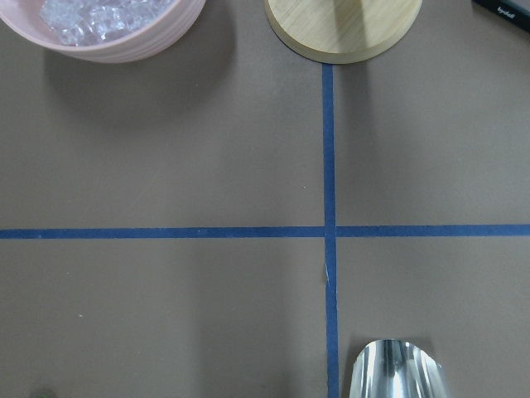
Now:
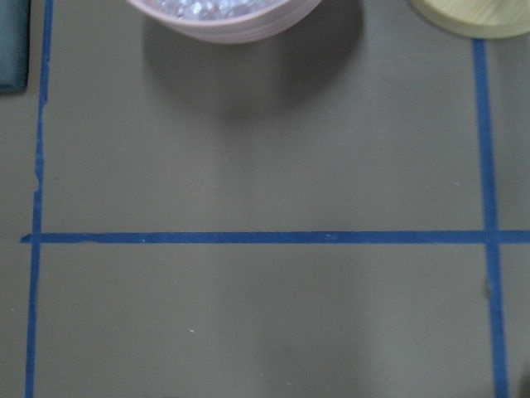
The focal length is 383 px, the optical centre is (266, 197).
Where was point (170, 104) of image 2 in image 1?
[66, 113]
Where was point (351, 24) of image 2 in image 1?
[224, 47]
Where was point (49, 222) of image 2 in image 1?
out of view
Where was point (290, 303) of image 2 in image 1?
[165, 290]
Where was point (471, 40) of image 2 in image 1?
[322, 64]
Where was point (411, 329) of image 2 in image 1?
[265, 310]
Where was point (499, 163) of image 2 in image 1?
[339, 170]
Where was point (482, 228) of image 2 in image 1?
[323, 224]
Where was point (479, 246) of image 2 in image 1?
[320, 239]
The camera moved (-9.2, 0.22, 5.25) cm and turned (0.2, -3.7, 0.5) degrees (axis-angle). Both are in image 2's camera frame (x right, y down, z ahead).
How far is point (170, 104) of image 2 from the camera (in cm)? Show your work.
Match in image 1: (66, 113)
Lens distortion: small
Without the rotation = (66, 113) rotated by (-0.2, 3.7, -0.5) degrees = (96, 119)
Parallax in x = 96 - 170 = -74 px
Pixels from centre = 96 - 266 = -170 px
Depth = (focal length * move right - pixels from centre * move ahead) / parallax = (383 * (-9.2) - (-170) * 5.25) / (-74) = (-3523.6 - (-892.5)) / (-74) = -2631.1 / (-74) = 35.6 cm
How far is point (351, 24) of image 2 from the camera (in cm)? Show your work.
Match in image 1: (224, 47)
Lens distortion: small
Without the rotation = (224, 47) rotated by (-0.2, 3.7, -0.5) degrees = (248, 50)
Parallax in x = 248 - 351 = -103 px
Pixels from centre = 248 - 266 = -18 px
Depth = (focal length * move right - pixels from centre * move ahead) / parallax = (383 * (-9.2) - (-18) * 5.25) / (-103) = (-3523.6 - (-94.5)) / (-103) = -3429.1 / (-103) = 33.3 cm
